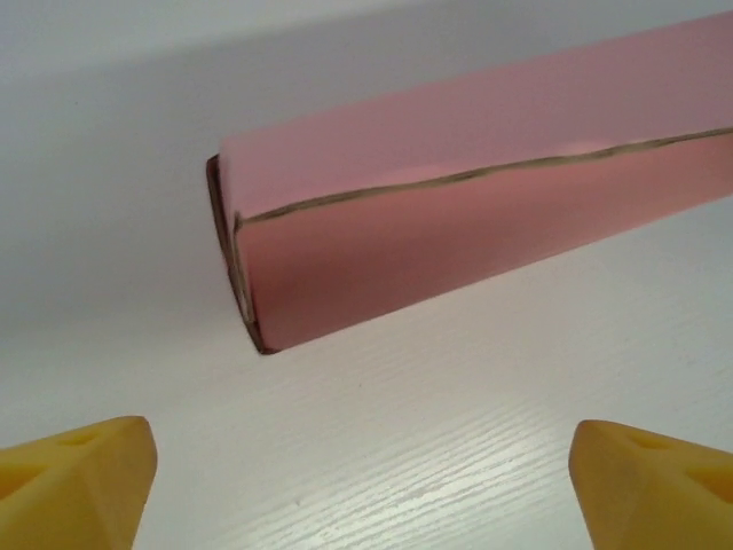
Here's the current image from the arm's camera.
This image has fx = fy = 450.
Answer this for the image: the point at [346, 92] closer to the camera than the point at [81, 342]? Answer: no
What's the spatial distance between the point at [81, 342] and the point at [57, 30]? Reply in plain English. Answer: My estimate is 121 mm.
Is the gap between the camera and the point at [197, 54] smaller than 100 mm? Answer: no
